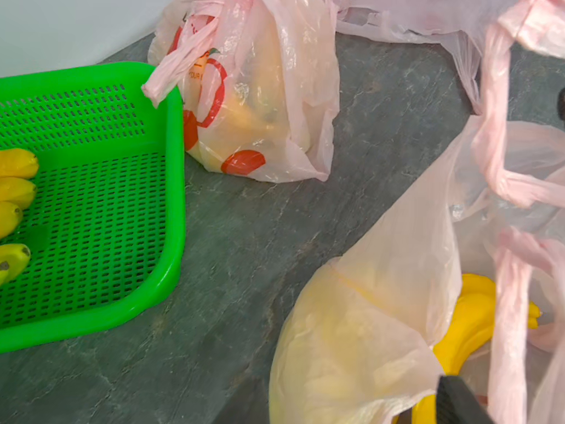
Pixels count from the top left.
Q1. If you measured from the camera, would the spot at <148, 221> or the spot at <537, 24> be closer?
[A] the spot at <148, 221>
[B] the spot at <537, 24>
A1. B

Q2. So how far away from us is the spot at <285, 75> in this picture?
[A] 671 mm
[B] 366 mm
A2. B

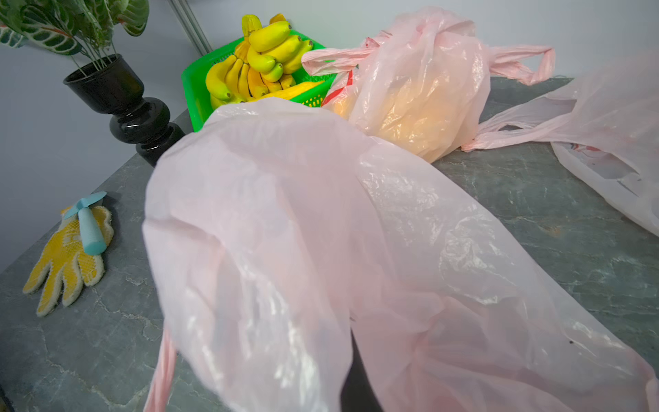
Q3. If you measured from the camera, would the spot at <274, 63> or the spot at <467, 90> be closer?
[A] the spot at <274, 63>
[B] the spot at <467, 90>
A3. B

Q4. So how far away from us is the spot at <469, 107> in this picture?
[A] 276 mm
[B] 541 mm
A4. A

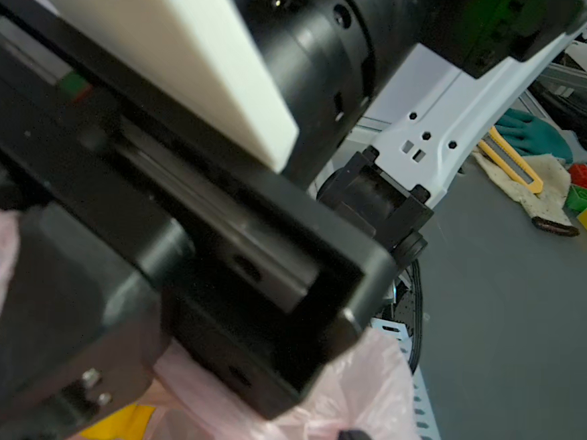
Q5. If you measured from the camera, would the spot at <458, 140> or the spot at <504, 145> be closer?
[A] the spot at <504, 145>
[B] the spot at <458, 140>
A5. B

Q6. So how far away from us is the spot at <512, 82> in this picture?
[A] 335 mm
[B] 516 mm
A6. A

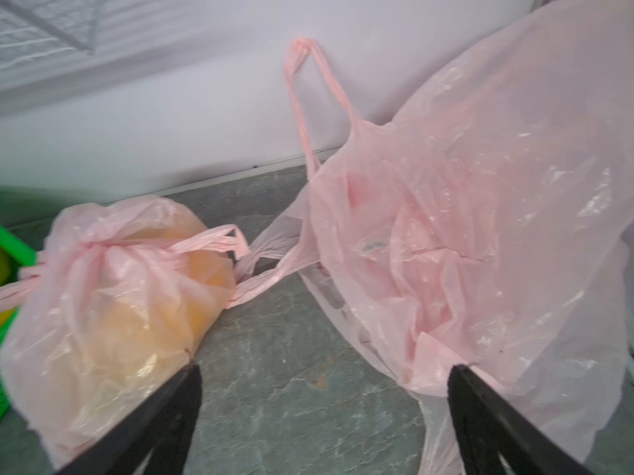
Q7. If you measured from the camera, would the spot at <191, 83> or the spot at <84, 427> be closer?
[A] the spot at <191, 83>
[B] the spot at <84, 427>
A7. B

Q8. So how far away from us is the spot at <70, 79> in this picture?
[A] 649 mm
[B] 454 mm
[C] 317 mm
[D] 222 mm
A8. C

